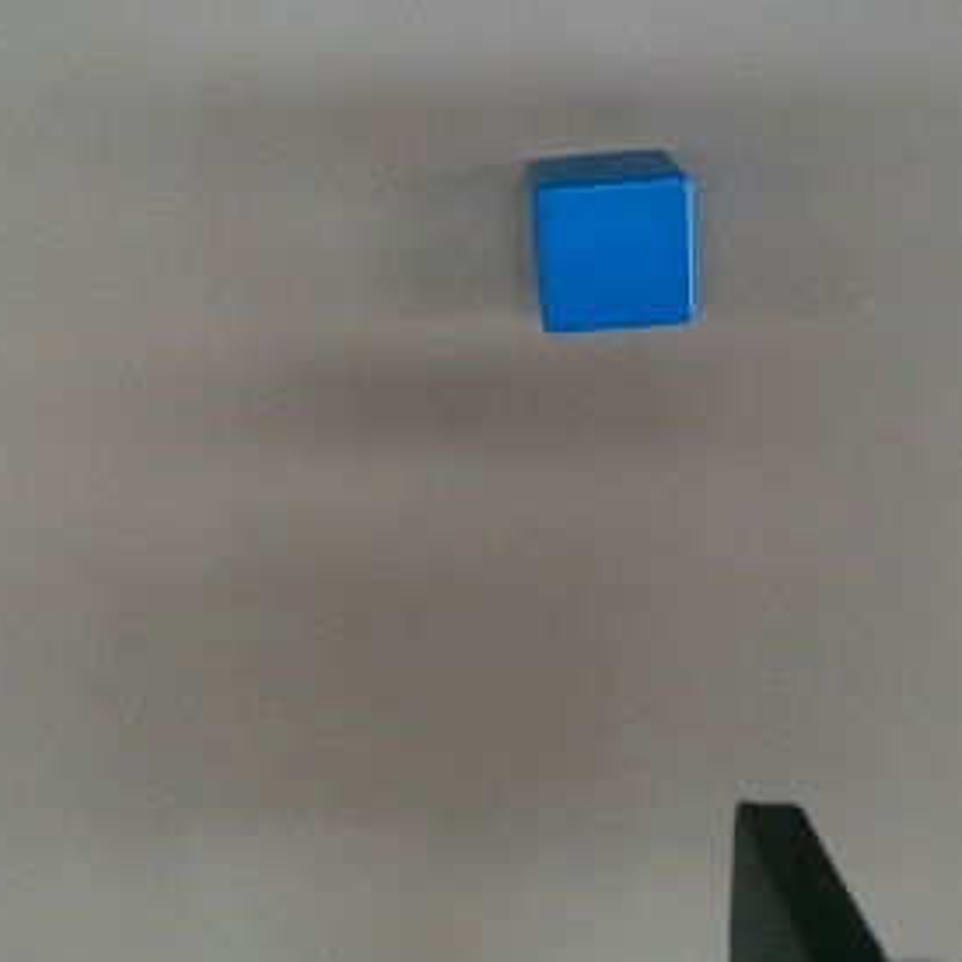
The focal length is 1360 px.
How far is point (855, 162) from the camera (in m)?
0.471
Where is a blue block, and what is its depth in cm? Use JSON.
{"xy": [617, 246], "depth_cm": 43.4}
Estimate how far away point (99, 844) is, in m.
0.568
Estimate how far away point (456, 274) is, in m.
0.487
